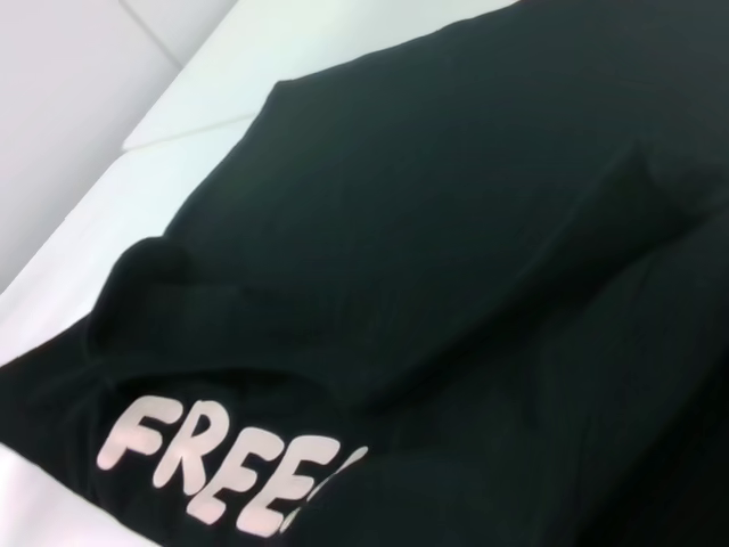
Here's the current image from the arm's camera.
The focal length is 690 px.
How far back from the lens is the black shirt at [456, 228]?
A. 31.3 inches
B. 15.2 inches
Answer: B.
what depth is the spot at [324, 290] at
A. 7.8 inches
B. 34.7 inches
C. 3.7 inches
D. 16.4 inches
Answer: D.
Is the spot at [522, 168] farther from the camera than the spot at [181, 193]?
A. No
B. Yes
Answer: A.
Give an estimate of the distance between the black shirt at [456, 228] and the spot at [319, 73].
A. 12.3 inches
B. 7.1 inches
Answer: A.
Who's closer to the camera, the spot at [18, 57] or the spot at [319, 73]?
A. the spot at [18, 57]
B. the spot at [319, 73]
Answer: B.
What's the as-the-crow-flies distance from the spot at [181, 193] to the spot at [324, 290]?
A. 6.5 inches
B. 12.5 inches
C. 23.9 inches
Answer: B.
